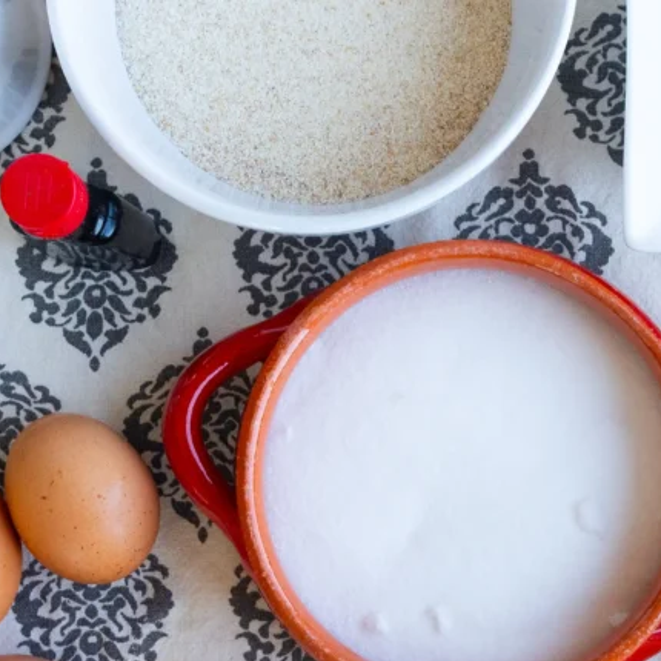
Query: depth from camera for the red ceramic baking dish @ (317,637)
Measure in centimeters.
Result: around 46.7cm
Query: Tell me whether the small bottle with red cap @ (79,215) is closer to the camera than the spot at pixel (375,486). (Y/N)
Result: Y
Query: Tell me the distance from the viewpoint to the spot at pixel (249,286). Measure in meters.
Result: around 0.514m
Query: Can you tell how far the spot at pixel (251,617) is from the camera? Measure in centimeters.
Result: around 51.2cm
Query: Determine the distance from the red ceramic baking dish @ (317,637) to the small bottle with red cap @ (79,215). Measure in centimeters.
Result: around 14.8cm
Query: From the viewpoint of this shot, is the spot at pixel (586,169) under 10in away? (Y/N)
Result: N
